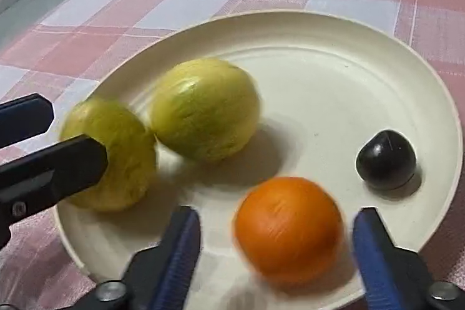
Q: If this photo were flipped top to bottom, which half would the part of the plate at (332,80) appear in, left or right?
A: right
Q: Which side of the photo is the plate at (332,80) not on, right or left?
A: left
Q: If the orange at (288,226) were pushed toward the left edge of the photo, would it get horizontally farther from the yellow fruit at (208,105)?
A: no
